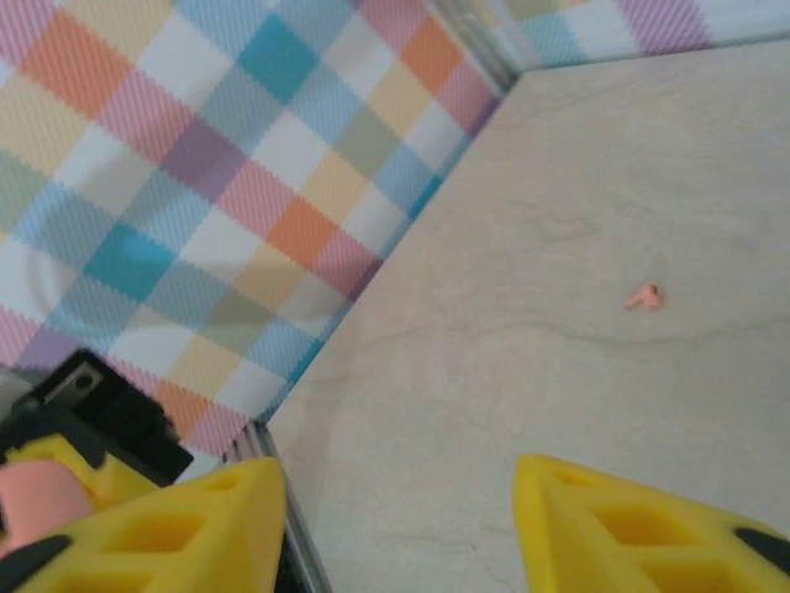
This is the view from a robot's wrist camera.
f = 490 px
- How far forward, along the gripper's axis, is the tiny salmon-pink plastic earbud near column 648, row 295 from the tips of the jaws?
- 301 mm
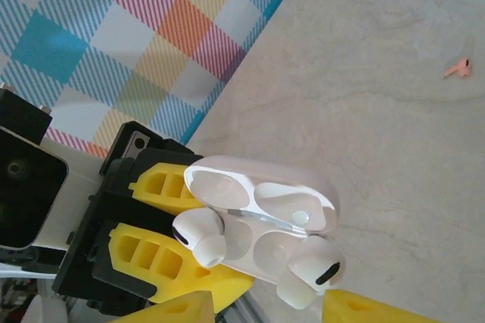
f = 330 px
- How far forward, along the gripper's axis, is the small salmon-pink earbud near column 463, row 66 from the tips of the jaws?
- 340 mm
